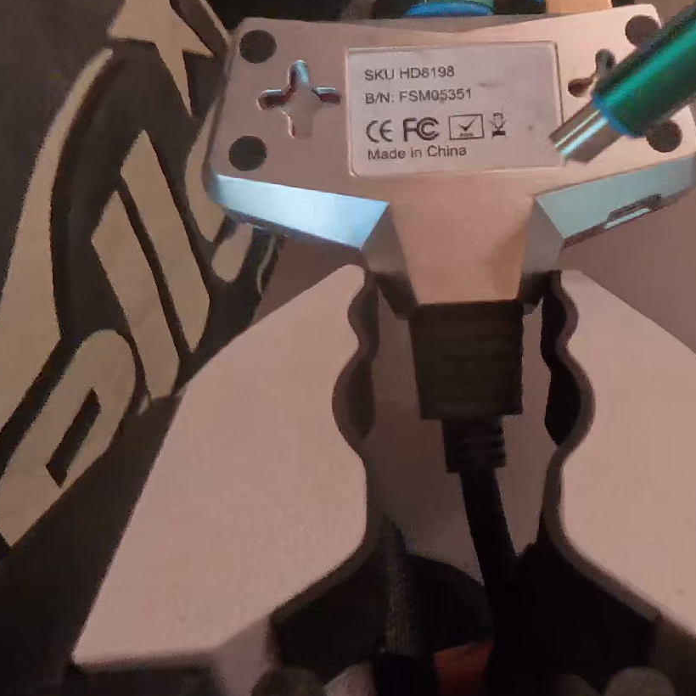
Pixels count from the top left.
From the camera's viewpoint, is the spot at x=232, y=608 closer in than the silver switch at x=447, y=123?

Yes

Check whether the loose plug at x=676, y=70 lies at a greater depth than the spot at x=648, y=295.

No

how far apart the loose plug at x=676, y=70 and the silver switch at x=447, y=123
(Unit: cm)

Somewhere around 4.7 cm.

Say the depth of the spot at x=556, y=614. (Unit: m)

Around 0.075 m.

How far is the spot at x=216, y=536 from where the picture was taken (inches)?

Around 3.1 in.

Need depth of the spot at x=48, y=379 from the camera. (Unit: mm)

204 mm, roughly.

